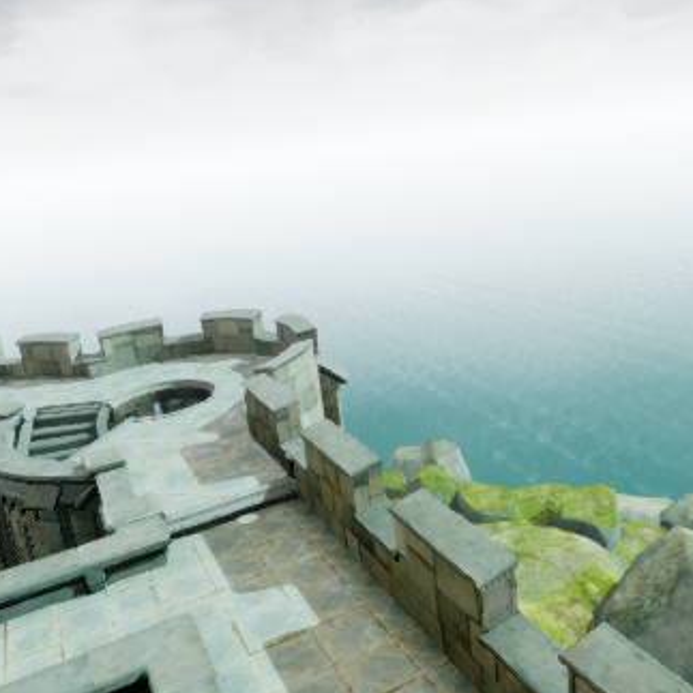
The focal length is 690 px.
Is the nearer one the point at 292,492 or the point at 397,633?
the point at 397,633

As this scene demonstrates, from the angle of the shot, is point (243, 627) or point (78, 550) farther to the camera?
point (78, 550)

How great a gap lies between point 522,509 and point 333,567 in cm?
1999

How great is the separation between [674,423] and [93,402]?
63415mm

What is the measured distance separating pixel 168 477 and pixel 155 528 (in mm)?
2728

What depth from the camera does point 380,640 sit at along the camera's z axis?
10769mm

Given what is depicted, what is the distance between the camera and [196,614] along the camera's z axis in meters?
12.0

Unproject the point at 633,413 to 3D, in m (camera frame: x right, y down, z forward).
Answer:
(30.16, 6.91, 71.62)

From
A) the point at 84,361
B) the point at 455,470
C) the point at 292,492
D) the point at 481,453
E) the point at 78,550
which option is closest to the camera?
the point at 78,550

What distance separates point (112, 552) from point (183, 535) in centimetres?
163

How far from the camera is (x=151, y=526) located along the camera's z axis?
45.2ft

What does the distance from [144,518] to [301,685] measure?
5395mm

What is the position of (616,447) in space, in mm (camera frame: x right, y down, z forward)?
(25727, 9501, 65283)

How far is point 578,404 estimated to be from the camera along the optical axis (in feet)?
233

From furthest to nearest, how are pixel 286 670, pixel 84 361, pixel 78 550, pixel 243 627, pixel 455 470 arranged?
pixel 455 470 > pixel 84 361 > pixel 78 550 > pixel 243 627 > pixel 286 670

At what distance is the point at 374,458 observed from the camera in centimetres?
1233

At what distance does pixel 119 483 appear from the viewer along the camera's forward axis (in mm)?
15953

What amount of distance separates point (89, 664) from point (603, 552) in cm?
2280

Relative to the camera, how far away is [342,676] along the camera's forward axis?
33.4 feet

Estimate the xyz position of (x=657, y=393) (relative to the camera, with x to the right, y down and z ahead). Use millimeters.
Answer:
(33957, 5100, 74284)

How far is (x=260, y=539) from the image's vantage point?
13879 millimetres

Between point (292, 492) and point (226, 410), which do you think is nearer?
point (292, 492)

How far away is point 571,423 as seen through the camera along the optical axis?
68.1m
